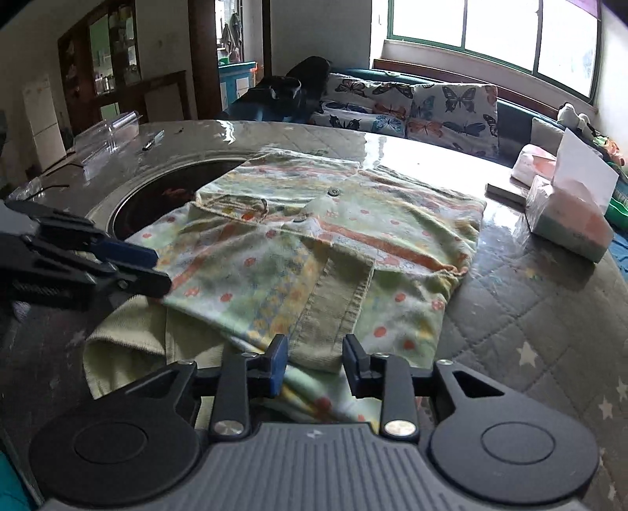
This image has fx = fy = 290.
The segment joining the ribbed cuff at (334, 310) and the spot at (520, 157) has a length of 47.6 cm.
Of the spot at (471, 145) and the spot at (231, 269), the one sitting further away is the spot at (471, 145).
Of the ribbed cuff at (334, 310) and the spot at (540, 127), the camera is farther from the spot at (540, 127).
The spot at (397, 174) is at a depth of 37.9 cm.
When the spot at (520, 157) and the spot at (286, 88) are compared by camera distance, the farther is the spot at (286, 88).
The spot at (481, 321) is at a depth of 20.0 cm.
